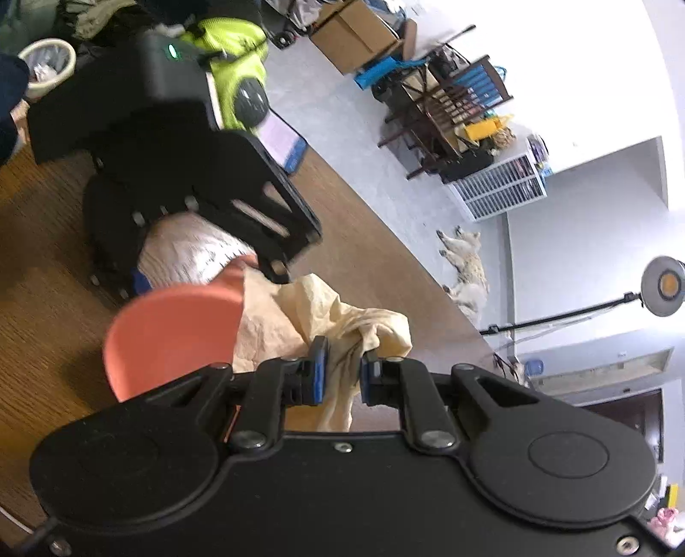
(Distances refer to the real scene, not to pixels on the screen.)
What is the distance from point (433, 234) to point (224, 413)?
2.29 meters

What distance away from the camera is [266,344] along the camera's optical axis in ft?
0.46

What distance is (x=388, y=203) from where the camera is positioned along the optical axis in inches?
74.94

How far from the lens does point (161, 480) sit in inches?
1.56

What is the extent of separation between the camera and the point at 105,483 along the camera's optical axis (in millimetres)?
35

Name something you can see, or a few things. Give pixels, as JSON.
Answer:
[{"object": "pale yellow cloth", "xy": [308, 317]}, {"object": "floor lamp", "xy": [663, 287]}]

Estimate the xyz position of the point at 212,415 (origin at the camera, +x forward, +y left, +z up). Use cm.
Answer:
(6.9, 3.2, -3.2)

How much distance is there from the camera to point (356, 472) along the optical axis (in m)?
0.05

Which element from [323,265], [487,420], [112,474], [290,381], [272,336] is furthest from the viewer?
[323,265]

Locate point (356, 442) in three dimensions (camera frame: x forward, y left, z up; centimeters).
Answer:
(5.9, -0.2, -3.2)

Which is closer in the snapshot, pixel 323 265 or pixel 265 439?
pixel 265 439

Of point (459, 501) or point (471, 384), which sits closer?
point (459, 501)

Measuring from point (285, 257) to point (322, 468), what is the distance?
0.12 meters

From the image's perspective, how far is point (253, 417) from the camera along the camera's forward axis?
6.4 cm

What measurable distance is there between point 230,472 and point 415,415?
42 millimetres

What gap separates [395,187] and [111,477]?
2.10 m

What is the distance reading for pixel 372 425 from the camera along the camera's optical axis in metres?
0.40

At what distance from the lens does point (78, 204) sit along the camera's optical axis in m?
0.21
